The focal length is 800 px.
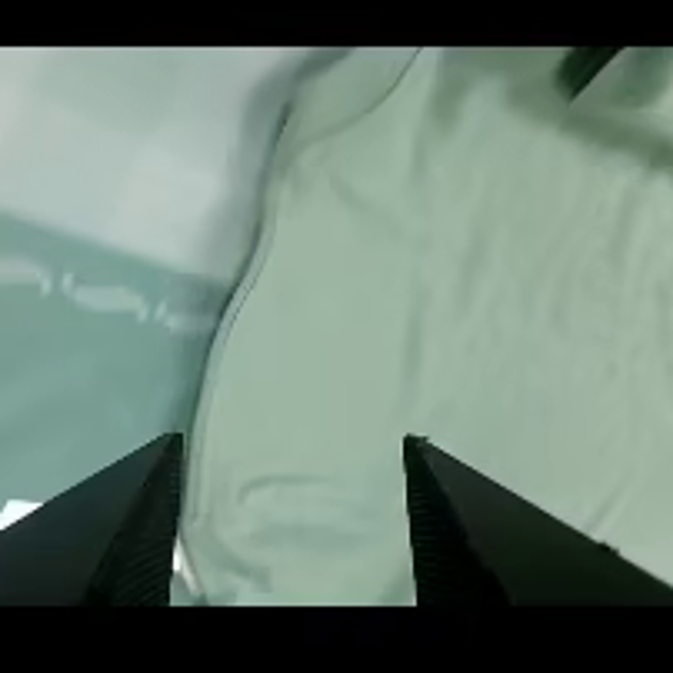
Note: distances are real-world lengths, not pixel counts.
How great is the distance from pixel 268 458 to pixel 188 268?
0.096 m

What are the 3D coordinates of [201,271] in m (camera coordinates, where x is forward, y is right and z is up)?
(0.288, -0.049, 0.024)

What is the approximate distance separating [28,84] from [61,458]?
0.414ft

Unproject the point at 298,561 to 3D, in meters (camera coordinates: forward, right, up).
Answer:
(0.373, -0.018, -0.105)

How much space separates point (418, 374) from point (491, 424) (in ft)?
0.236

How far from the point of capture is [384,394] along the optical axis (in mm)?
368

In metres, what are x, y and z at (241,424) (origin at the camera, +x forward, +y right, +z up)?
(0.323, -0.038, -0.036)

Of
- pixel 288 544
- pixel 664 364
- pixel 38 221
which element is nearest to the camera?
pixel 38 221

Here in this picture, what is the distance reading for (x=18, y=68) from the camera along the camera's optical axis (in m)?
0.227

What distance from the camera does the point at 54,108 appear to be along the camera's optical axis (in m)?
0.237

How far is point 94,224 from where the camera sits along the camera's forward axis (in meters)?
0.257

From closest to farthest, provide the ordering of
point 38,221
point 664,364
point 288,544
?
point 38,221, point 288,544, point 664,364

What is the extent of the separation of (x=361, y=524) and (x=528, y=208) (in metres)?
0.172

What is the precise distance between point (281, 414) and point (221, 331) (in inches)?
2.03

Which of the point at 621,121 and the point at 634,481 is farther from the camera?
the point at 634,481

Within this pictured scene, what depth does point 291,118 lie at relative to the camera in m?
0.287

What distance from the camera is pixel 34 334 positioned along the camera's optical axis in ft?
0.846

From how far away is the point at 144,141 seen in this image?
0.844 ft

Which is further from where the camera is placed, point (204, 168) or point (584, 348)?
point (584, 348)

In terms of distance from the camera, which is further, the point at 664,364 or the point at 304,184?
the point at 664,364

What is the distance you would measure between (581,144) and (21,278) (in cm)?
27.2

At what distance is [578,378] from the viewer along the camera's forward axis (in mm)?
459

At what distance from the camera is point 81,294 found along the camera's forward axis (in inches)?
10.35
